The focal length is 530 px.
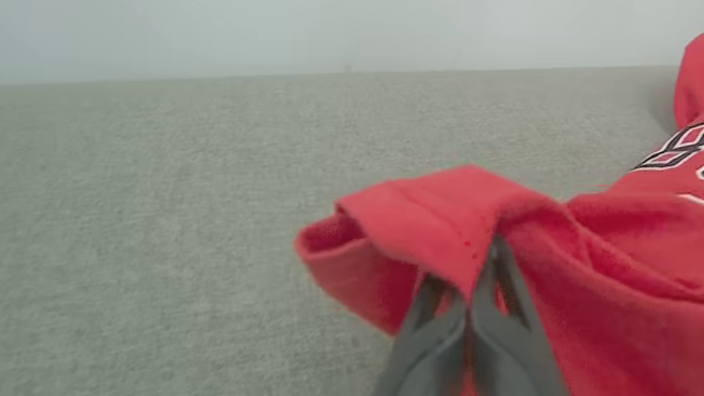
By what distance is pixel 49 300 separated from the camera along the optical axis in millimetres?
199

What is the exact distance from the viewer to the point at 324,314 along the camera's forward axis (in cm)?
19.0

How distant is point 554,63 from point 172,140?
0.427 metres

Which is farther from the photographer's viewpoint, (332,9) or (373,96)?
(332,9)

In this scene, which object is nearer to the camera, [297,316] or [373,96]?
[297,316]

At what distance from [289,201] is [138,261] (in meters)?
0.063

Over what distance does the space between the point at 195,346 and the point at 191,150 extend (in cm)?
11.9

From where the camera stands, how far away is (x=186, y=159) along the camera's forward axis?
0.875ft

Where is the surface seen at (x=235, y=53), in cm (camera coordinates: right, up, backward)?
(-9.9, 13.0, -51.3)

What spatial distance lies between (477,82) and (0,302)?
286mm

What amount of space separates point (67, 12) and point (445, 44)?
32.3 cm

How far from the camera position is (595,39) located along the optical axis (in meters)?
0.540

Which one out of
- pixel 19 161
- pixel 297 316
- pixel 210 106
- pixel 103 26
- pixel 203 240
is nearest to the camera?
pixel 297 316

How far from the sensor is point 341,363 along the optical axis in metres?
0.174

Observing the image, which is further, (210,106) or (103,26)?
(103,26)

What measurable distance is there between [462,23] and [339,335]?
416mm

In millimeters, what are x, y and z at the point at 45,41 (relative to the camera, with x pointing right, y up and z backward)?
(-245, 127, -491)

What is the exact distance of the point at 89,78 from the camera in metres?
0.512

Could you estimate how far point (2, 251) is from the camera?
0.717 feet

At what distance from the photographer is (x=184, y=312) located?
19.3 cm

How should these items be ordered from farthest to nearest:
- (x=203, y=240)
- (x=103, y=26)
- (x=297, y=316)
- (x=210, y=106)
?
(x=103, y=26) → (x=210, y=106) → (x=203, y=240) → (x=297, y=316)

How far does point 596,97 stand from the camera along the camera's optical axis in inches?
13.32

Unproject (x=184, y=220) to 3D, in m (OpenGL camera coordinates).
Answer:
(-0.066, -0.010, -0.230)
